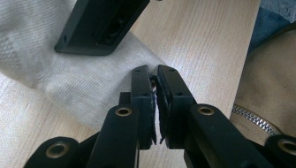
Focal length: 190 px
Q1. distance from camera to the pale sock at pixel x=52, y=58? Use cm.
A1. About 9.2 centimetres

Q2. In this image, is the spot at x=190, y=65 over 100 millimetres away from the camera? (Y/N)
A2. Y

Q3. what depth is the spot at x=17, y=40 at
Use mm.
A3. About 76 millimetres

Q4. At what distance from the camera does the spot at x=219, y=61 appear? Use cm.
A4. About 13.9 centimetres

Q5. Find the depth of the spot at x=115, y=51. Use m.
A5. About 0.097 metres

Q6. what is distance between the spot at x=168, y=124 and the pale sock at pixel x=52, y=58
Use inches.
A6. About 2.6 inches

